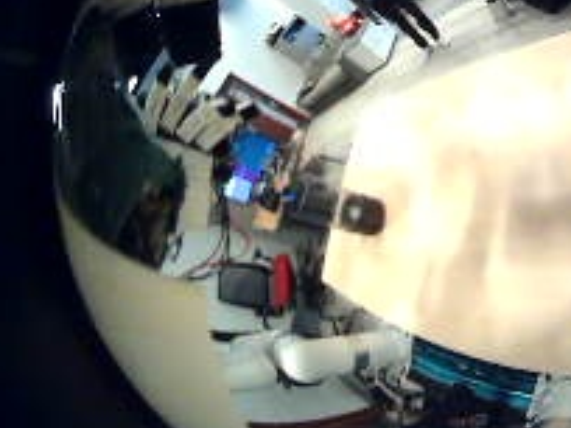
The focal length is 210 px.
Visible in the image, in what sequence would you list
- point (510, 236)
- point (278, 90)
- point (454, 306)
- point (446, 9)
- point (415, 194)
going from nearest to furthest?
point (510, 236)
point (454, 306)
point (415, 194)
point (446, 9)
point (278, 90)

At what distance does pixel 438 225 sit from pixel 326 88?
3.349 meters

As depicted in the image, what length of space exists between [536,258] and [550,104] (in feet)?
1.064

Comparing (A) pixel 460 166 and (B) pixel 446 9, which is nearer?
(A) pixel 460 166

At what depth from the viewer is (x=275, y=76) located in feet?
13.256

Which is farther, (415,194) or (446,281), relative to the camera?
(415,194)

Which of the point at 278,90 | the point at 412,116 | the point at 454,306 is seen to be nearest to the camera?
the point at 454,306

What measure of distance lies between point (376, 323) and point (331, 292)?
0.665 meters

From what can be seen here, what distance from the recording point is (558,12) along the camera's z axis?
6.9cm

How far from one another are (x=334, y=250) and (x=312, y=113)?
3.956m

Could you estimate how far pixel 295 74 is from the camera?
414.6 centimetres

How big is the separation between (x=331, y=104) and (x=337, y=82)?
67.9 centimetres

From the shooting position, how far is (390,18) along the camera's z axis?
1249 mm

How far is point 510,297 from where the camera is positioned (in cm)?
22.4

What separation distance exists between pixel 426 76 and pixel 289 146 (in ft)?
4.778

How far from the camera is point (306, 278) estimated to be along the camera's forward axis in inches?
102.22

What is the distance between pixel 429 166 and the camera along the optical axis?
445 mm

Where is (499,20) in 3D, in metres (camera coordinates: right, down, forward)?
(1.512, -1.630, 0.589)

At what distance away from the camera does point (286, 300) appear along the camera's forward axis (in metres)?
1.958

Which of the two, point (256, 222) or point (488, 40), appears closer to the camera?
point (488, 40)

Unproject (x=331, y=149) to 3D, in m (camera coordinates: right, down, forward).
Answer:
(0.595, -0.880, 2.922)

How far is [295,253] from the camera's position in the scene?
118.10 inches

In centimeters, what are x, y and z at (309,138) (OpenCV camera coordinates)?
(38.0, -140.8, 408.0)
